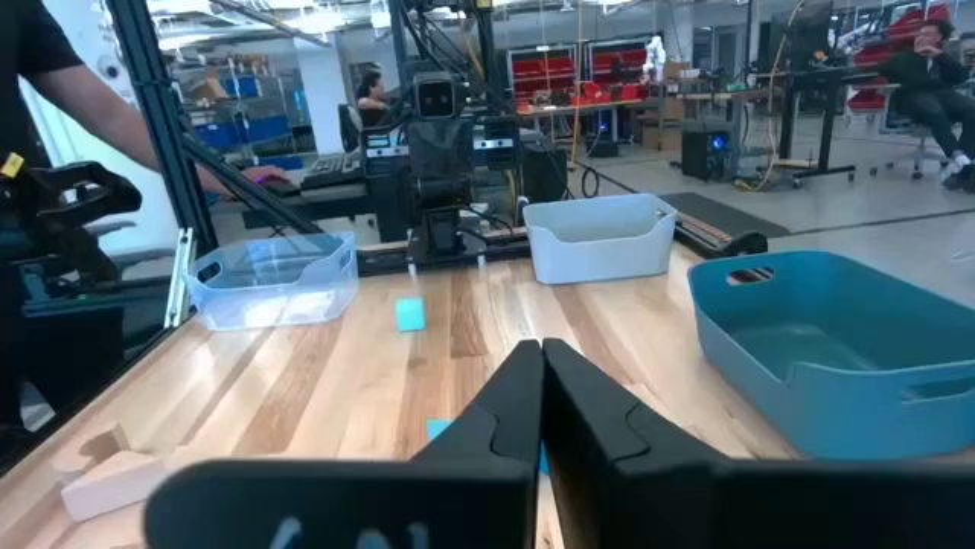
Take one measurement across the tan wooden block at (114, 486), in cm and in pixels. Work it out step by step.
Real size ≈ 3.9 cm
Edges: (100, 463), (127, 506)
Apparent size = √((127 - 100)² + (506 - 463)²) = 51 px
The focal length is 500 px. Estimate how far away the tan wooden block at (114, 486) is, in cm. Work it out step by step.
Depth = focal length × real size / apparent size = 500 × 3.9 / 51 = 38.2 cm
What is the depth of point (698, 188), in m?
4.58
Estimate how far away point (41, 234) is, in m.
0.73
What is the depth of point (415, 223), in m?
0.83
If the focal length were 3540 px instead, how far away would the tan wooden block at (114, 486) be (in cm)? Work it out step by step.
Depth = focal length × real size / apparent size = 3540 × 3.9 / 51 = 270.7 cm
